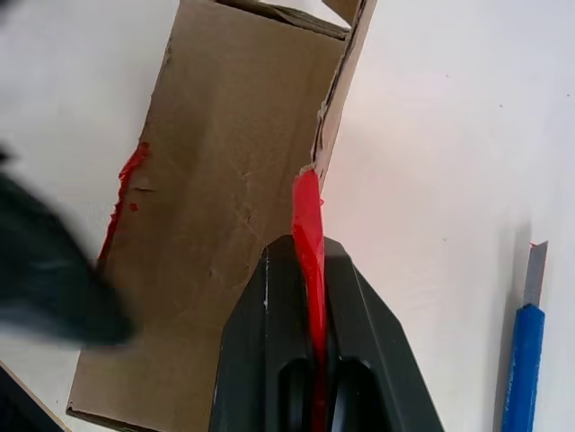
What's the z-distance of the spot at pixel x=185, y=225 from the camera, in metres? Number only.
0.116
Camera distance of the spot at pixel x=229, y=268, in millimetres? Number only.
115
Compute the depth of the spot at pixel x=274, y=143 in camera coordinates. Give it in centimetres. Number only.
11.5
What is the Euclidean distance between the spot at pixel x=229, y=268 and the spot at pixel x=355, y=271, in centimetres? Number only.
5.5
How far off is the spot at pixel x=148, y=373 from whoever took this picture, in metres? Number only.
0.111
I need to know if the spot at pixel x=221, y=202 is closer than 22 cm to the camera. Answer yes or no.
Yes.
